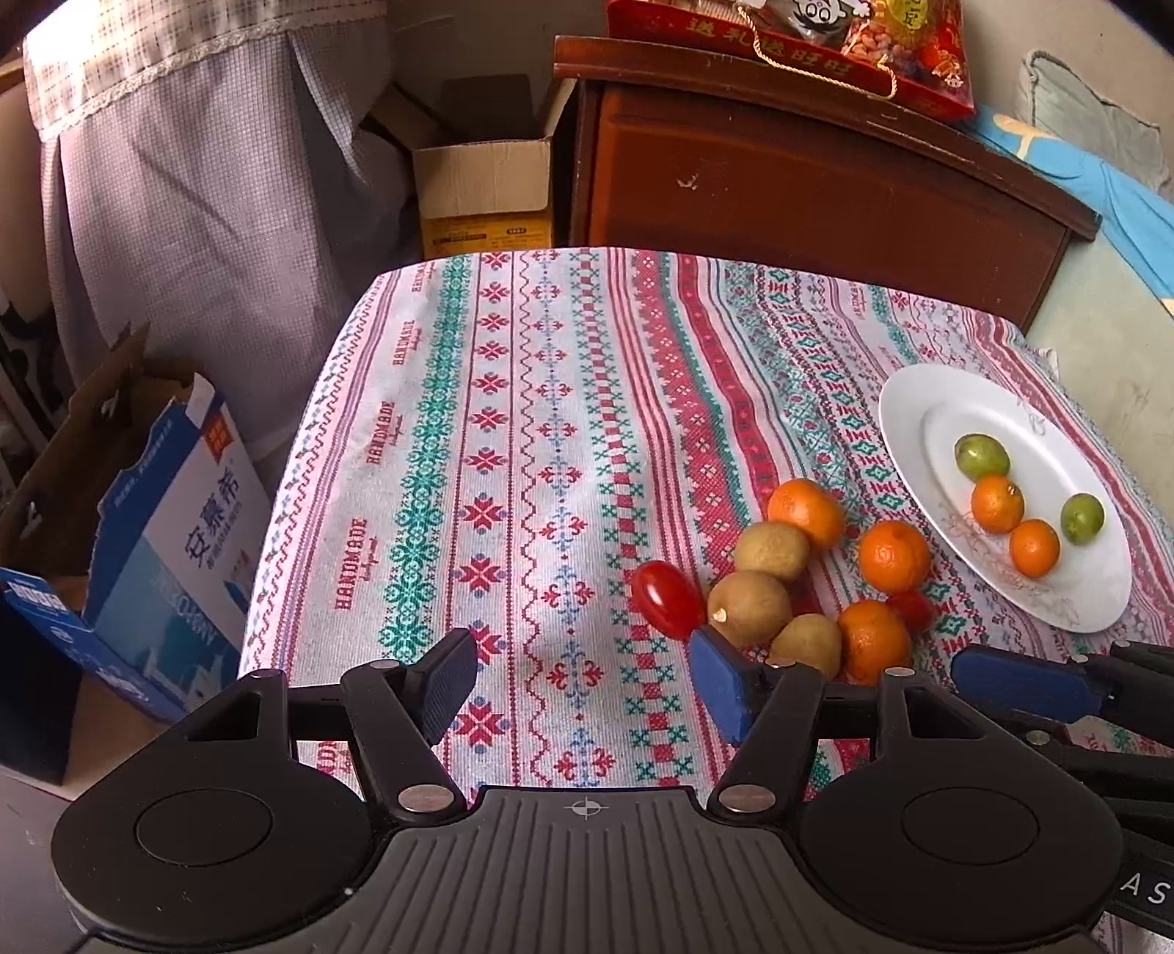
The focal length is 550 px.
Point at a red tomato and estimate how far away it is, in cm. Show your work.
Pixel: (664, 596)
Endpoints: (647, 619), (687, 579)
Apparent size = sqrt((687 - 647)^2 + (619 - 579)^2) = 57 px
Physical size: about 2.0 cm
Depth = focal length * physical size / apparent size = 550 * 2.0 / 57 = 19.3 cm
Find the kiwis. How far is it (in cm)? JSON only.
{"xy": [749, 607], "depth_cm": 17.4}
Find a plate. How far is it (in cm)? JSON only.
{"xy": [899, 425], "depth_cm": 26.4}
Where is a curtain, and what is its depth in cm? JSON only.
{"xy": [183, 183], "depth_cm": 28.4}
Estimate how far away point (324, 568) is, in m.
0.188
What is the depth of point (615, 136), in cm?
29.9
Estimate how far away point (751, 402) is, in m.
0.272
